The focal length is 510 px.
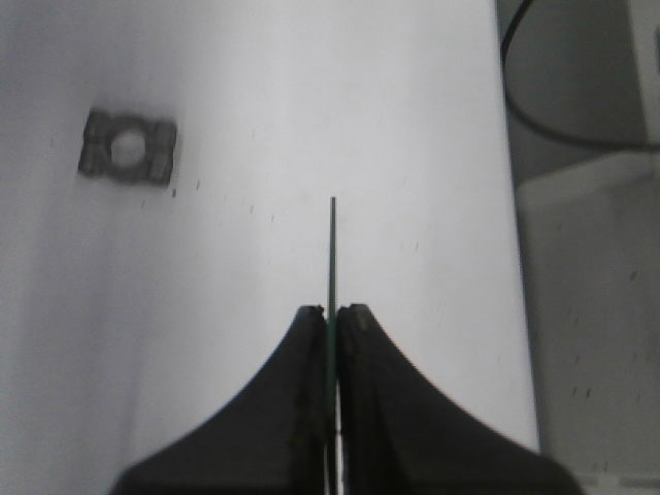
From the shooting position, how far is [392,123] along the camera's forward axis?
1.114 feet

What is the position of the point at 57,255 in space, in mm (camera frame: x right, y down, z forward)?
(-160, 17, 300)

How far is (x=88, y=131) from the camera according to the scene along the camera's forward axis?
31.7 cm

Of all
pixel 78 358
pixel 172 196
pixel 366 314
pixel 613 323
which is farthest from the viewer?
pixel 613 323

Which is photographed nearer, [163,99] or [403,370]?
[403,370]

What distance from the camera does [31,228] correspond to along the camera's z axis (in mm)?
304

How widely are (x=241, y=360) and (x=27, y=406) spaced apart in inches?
4.42

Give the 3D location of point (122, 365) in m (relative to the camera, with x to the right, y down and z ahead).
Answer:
(-0.115, 0.076, 0.283)

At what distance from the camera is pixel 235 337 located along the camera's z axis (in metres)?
0.292

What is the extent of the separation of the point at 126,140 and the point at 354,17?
0.589ft

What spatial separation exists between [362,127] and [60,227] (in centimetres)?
19.7

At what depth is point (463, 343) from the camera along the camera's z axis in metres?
0.299

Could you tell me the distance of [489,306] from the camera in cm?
30.6

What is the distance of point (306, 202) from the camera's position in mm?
321

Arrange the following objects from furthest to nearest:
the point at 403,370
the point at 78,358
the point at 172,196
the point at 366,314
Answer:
1. the point at 172,196
2. the point at 78,358
3. the point at 366,314
4. the point at 403,370

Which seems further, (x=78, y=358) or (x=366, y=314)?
(x=78, y=358)

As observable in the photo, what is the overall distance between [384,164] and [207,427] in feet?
0.917

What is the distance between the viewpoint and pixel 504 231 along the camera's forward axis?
0.321 m

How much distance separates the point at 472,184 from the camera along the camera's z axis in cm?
32.9

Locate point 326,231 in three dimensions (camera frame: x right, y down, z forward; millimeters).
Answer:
(-3, 3, 316)

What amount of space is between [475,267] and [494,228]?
0.029 meters

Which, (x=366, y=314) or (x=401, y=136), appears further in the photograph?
(x=401, y=136)

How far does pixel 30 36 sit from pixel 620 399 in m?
0.577
